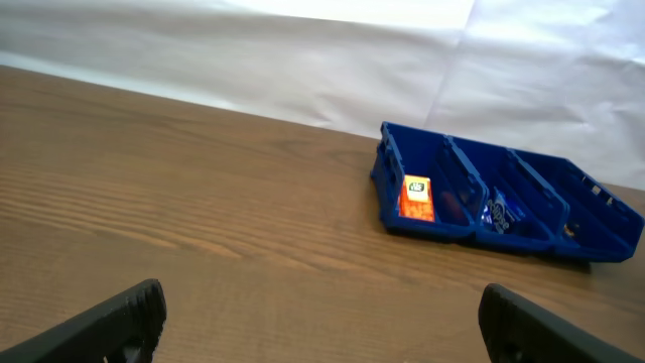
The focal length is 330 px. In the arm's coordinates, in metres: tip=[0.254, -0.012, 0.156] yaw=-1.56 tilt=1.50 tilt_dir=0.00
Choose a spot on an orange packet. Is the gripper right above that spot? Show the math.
Orange packet: pixel (415, 205)
Going straight down, the gripper lands: below the picture
Gap right in the picture ≈ 0.128 m
Gap up in the picture ≈ 0.260 m
Picture right, in the arm's axes = (cos(yaw), sin(yaw)) = (cos(-1.56), sin(-1.56)) = (0.011, -1.000)
Picture up, in the arm's axes = (-sin(yaw), cos(yaw)) = (1.000, 0.011)
Move = gap right * picture right + gap up * picture up = 0.128 * (0.011, -1.000) + 0.260 * (1.000, 0.011) = (0.261, -0.125) m
Goal = tip + move = (0.254, -0.012) + (0.261, -0.125) = (0.515, -0.137) m
Length of the move = sqrt(0.261^2 + (-0.125)^2) = 0.289 m
Lined up (within 0.02 m)? 0.289 >= 0.02, so no
